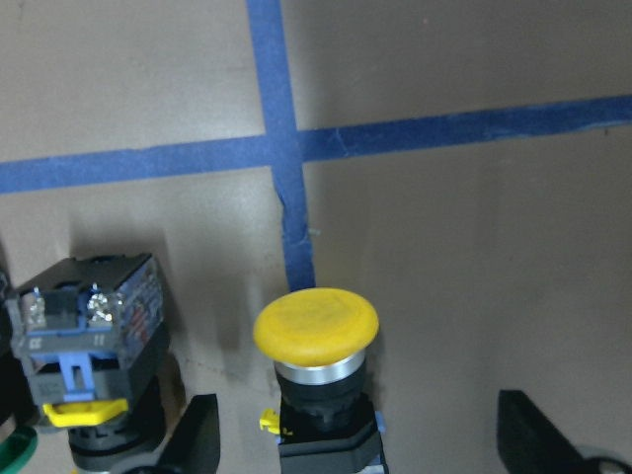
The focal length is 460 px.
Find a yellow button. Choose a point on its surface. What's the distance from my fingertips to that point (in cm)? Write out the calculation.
Where the fingertips would meet: at (354, 403), depth ≈ 16.0 cm
Yellow button: at (317, 326), depth ≈ 13.7 cm
Ahead = object depth - fingertip depth = 13.7 - 16.0 = -2.3 cm
Right of the fingertips ≈ -1.3 cm
Down from the fingertips ≈ -3.1 cm
Distance = √(ahead² + right² + down²) = √((-2.3)² + (-1.3)² + (-3.1)²) = 4.1 cm
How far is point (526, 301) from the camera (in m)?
0.17
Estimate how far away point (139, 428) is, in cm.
14.4
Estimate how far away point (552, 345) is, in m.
0.17
